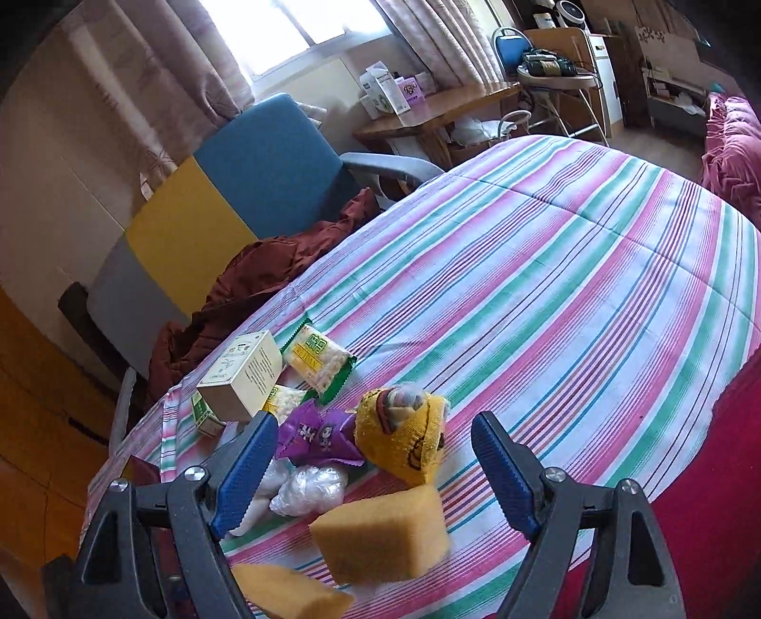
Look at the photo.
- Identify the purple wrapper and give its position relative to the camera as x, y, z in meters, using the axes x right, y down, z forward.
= -0.047, 0.085, 0.221
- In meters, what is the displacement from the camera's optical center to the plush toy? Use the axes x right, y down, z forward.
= 0.017, 0.057, 0.182
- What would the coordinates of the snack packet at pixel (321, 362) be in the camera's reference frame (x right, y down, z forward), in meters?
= -0.053, 0.029, 0.292
